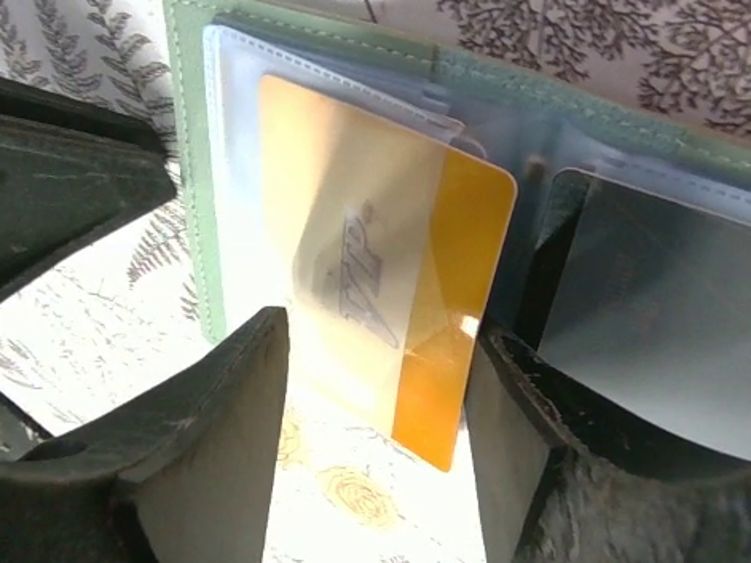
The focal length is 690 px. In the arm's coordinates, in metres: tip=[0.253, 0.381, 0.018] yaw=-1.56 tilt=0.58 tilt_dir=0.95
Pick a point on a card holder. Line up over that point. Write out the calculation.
Card holder: at (190, 137)
Going straight down, the gripper lands at: (374, 323)
Offset right in the picture ≈ -0.052 m
Offset up in the picture ≈ 0.031 m
Picture right, in the arm's axes = (cos(yaw), sin(yaw)) = (cos(-1.56), sin(-1.56)) = (0.011, -1.000)
Picture up, in the arm's axes = (-sin(yaw), cos(yaw)) = (1.000, 0.011)
Move = offset right × picture right + offset up × picture up = -0.052 × (0.011, -1.000) + 0.031 × (1.000, 0.011) = (0.030, 0.052) m
Target = tip + move = (0.253, 0.381) + (0.030, 0.052) = (0.283, 0.433) m
Distance to move = √(0.030² + 0.052²) = 0.060 m
Lined up already (within 0.02 m)? 0.060 ≥ 0.02, so no
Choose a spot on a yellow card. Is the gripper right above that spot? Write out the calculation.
Yellow card: at (364, 214)
Going straight down, the gripper lands at: (374, 323)
Offset right in the picture ≈ -0.002 m
Offset up in the picture ≈ 0.026 m
Picture right, in the arm's axes = (cos(yaw), sin(yaw)) = (cos(-1.56), sin(-1.56)) = (0.011, -1.000)
Picture up, in the arm's axes = (-sin(yaw), cos(yaw)) = (1.000, 0.011)
Move = offset right × picture right + offset up × picture up = -0.002 × (0.011, -1.000) + 0.026 × (1.000, 0.011) = (0.026, 0.002) m
Target = tip + move = (0.253, 0.381) + (0.026, 0.002) = (0.279, 0.383) m
Distance to move = √(0.026² + 0.002²) = 0.026 m
Lined up (within 0.02 m)? 0.026 ≥ 0.02, so no
